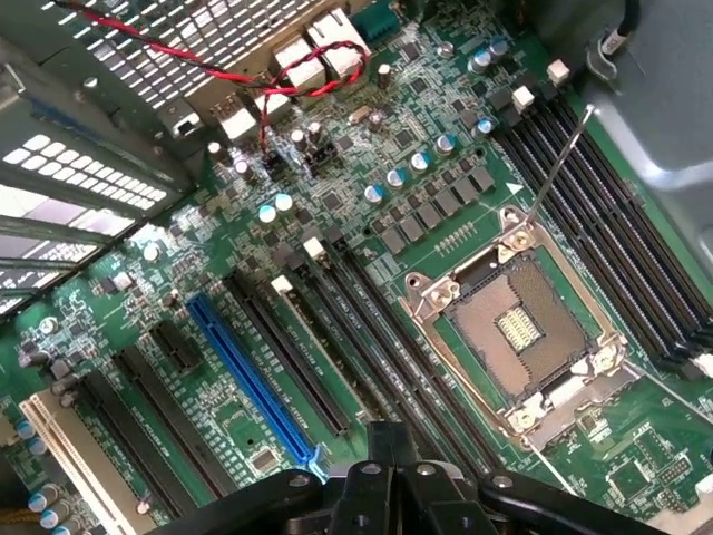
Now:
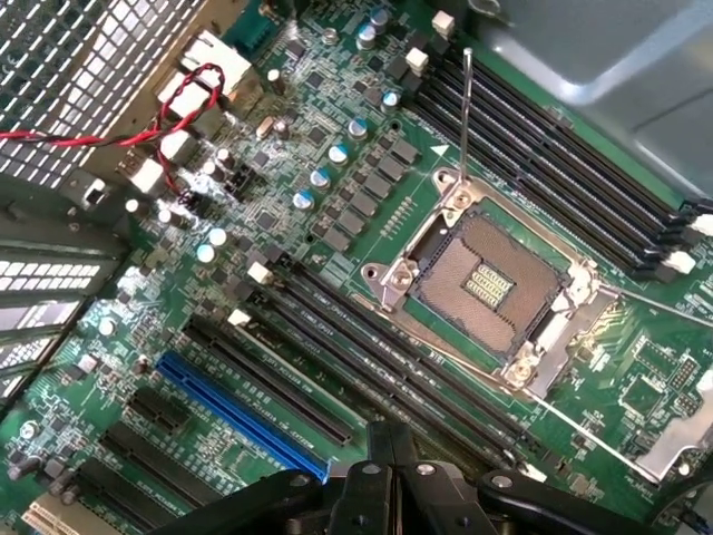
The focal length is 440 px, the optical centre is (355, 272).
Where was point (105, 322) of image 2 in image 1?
[151, 248]
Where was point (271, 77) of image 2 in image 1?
[381, 70]
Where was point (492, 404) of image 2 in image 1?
[487, 441]
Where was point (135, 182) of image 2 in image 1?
[224, 126]
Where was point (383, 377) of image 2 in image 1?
[394, 383]
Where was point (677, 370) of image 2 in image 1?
[670, 466]
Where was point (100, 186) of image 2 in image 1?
[194, 120]
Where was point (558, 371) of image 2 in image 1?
[561, 430]
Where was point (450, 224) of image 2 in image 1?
[502, 260]
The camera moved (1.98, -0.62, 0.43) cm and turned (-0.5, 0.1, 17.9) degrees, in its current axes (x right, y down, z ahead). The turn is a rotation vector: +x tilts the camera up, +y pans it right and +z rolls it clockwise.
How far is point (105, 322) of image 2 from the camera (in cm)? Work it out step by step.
Same point in image 1: (151, 248)
Lens distortion: small
Without the rotation = (151, 248) rotated by (0.5, -0.1, -17.9) degrees = (152, 308)
Disparity in x = 152 − 105 = 47 px
Pixels from centre = 152 − 355 = -203 px
Depth = (focal length × move right − pixels from centre × move ahead) / disparity = (440 × 1.98 − (-203) × 0.43) / 47 = (871.2 − (-87.29)) / 47 = 958.49 / 47 = 20.4 cm
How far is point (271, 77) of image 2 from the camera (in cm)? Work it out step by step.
Same point in image 1: (381, 70)
Lens distortion: small
Without the rotation = (381, 70) rotated by (0.5, -0.1, -17.9) degrees = (316, 67)
Disparity in x = 316 − 271 = 45 px
Pixels from centre = 316 − 355 = -39 px
Depth = (focal length × move right − pixels from centre × move ahead) / disparity = (440 × 1.98 − (-39) × 0.43) / 45 = (871.2 − (-16.77)) / 45 = 887.97 / 45 = 19.7 cm
